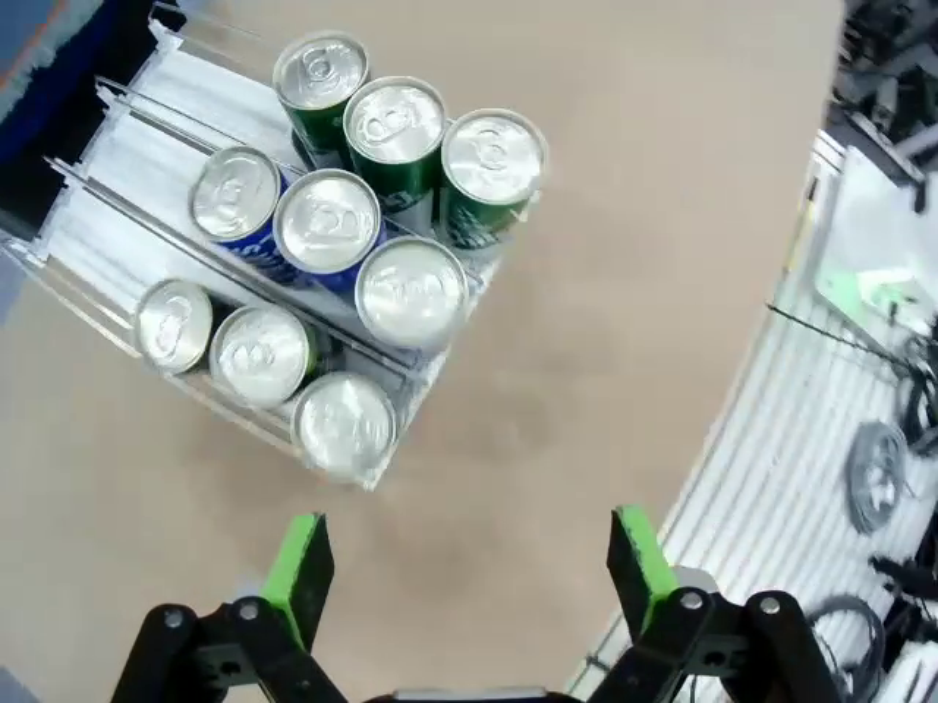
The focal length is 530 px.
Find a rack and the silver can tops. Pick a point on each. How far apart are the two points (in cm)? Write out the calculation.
Rack: at (119, 192), depth ≈ 36.2 cm
Silver can tops: at (318, 220), depth ≈ 23.7 cm
Difference across the image ≈ 23.6 cm
Depth difference = 36.2 − 23.7 = 12.5 cm
Total distance = √(difference across the image² + depth difference²) = √(23.6² + 12.5²) = 26.7 cm
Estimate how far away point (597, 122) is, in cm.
39.8
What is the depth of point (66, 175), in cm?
35.4
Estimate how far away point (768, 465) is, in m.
0.54
